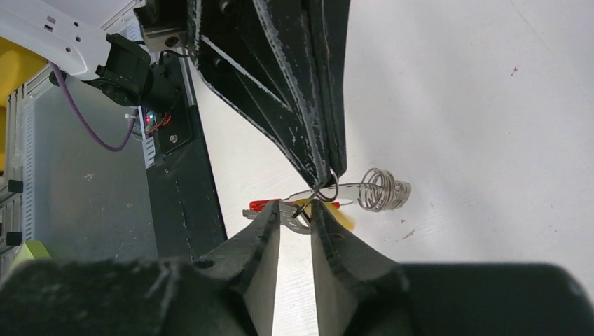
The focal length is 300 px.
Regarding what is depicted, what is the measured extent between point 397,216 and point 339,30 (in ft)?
0.91

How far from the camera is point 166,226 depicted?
48.6 cm

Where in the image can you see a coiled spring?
(384,189)

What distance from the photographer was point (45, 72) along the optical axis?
0.76 m

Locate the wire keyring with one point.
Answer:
[327, 189]

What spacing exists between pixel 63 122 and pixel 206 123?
42.2 centimetres

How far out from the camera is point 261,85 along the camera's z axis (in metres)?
0.13

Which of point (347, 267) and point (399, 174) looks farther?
point (399, 174)

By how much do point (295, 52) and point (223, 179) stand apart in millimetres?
375

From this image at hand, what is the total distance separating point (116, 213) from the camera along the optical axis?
1.778 ft

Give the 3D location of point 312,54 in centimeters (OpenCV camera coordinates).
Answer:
(0.5, -4.2, 11.1)

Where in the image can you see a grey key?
(300, 218)

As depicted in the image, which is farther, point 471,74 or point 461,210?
point 471,74

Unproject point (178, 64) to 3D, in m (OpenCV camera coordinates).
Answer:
(-0.217, -0.196, 0.552)

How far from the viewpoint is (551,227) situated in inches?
11.40

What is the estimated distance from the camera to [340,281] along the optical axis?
5.8 cm

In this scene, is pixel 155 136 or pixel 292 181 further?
pixel 155 136

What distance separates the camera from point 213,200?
45.9 centimetres

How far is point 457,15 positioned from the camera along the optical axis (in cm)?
37.1

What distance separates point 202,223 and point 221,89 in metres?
0.35
